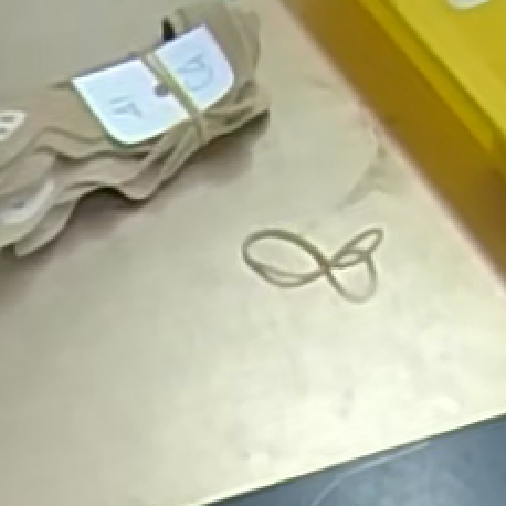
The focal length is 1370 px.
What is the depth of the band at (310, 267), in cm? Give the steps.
Edge pixels: (240, 248), (381, 245)
Physical size ≈ 4.9 cm
Size in pixels = √((381 - 240)² + (248 - 245)²) = 141 px
Depth = focal length × physical size / size in pixels = 1370 × 4.9 / 141 = 47.6 cm
